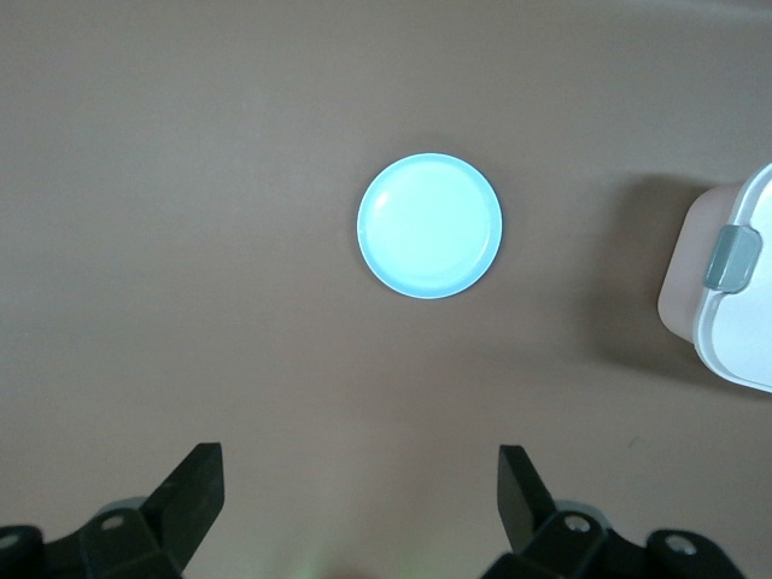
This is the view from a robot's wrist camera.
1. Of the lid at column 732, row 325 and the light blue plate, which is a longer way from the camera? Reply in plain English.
Probably the light blue plate.
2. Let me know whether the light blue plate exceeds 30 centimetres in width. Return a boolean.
false
